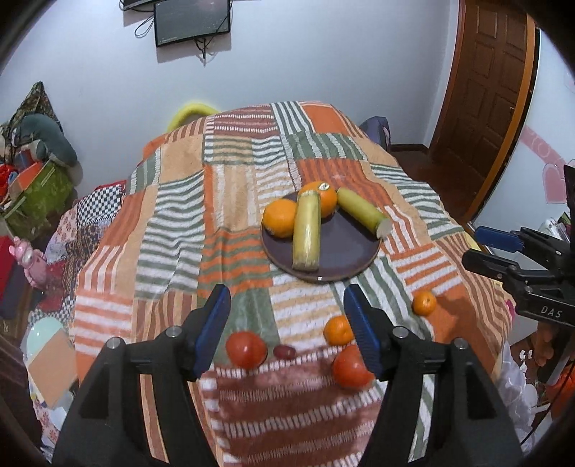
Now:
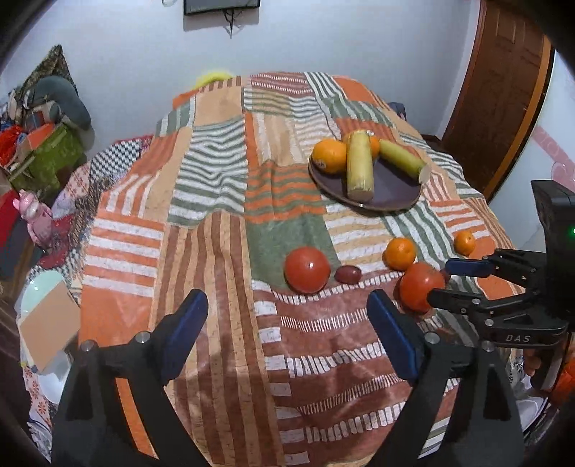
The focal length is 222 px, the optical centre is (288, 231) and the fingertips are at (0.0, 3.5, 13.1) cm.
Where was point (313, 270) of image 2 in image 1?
[248, 353]
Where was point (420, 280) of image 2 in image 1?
[350, 364]
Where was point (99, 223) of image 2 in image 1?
[80, 300]
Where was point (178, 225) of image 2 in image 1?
[144, 299]
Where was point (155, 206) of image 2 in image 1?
[123, 282]
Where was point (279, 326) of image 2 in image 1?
[218, 398]
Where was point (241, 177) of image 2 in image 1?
[197, 247]
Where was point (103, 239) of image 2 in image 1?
[86, 313]
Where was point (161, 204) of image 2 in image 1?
[128, 281]
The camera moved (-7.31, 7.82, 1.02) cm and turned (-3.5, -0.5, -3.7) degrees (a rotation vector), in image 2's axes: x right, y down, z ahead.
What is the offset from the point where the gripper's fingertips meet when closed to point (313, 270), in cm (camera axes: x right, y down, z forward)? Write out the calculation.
Same point in image 1: (248, 353)
Lens distortion: too large to triangulate
Depth by eye ≈ 20.2 cm
Right of the camera = (x − centre x) × depth ÷ focal length = (313 − 288) × 20.2 ÷ 222 = 2.3 cm
Down from the camera = (y − centre y) × depth ÷ focal length = (270 − 231) × 20.2 ÷ 222 = 3.5 cm
Offset = (right, down, depth) − fingertips = (2.3, 3.5, 20.2) − (0.0, 3.5, 13.1) = (2.3, 0.0, 7.1) cm
Between the fingers? no
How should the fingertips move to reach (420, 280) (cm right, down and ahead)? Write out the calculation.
Same point in image 1: (350, 364)
Lens distortion: too large to triangulate
Depth by eye ≈ 17.8 cm
Right of the camera ≈ 12.4 cm
Down from the camera ≈ 4.6 cm
Offset = (right, down, depth) − fingertips = (12.4, 4.6, 17.8) − (0.0, 3.5, 13.1) = (12.4, 1.1, 4.7) cm
Between the fingers? no
